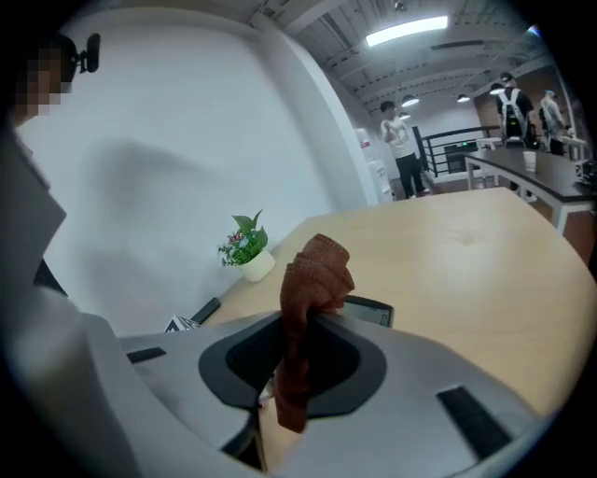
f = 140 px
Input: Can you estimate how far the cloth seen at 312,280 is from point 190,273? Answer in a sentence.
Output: Point 190,273 and the cloth seen at 312,280 are 52.0 centimeters apart.
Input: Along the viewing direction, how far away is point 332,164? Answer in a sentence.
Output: Measured from the camera, point 332,164 is 110.7 centimeters away.
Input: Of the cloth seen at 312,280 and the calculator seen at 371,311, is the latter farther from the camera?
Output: yep
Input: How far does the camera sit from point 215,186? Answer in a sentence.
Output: From the viewpoint of this photo, point 215,186 is 51.0 centimeters away.
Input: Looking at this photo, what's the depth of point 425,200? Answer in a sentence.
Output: The distance from the camera to point 425,200 is 42.5 centimeters.
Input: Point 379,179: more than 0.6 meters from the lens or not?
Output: yep
